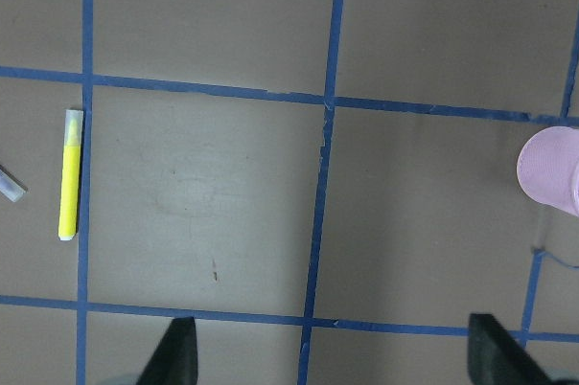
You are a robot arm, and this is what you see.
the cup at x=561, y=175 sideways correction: 0.218 m right
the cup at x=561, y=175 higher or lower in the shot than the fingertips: higher
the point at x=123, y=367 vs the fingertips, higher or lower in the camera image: lower
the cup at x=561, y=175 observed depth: 0.383 m
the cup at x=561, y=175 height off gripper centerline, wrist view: 0.025 m up
